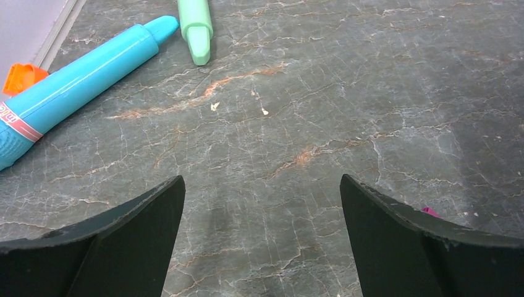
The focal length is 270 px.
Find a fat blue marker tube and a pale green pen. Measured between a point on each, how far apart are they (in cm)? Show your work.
Fat blue marker tube: at (46, 103), depth ≈ 21.9 cm
Pale green pen: at (201, 51), depth ≈ 25.4 cm
Difference in the image plane ≈ 13.2 cm
Depth difference = 25.4 - 21.9 = 3.5 cm
Distance = √(difference in the image plane² + depth difference²) = √(13.2² + 3.5²) = 13.7 cm
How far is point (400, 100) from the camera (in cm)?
24.5
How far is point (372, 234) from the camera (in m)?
0.112
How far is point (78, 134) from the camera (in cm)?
24.0
